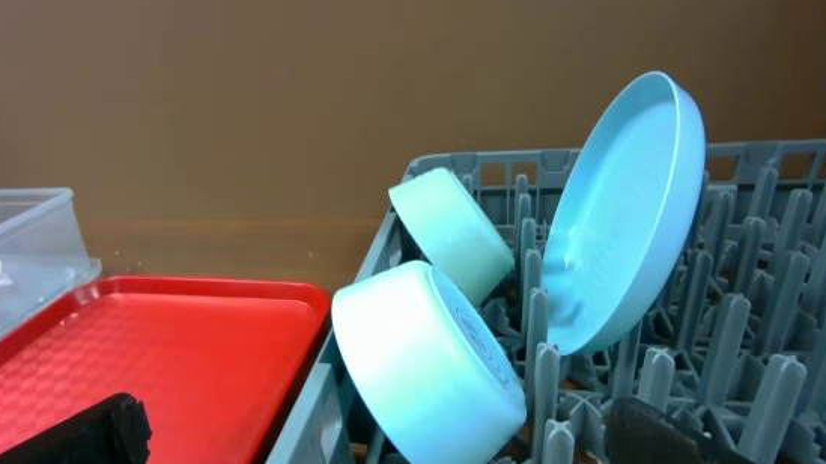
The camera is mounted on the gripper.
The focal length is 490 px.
**Question:** How far must I push the gripper forward so the fingertips line up with the grey rack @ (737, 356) in cm? Return JSON.
**Answer:** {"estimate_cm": 17.6}

**Question:** Quick one: lateral offset from the jaws to the grey rack in cm? Return JSON. Use signs: + is right.
**Answer:** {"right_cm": 22.7}

